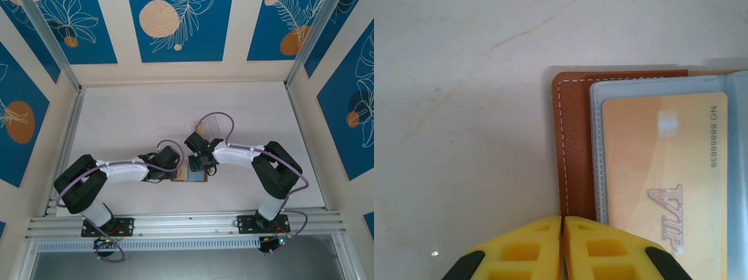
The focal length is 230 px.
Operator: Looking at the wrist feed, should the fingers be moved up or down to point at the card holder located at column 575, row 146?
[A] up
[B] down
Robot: A
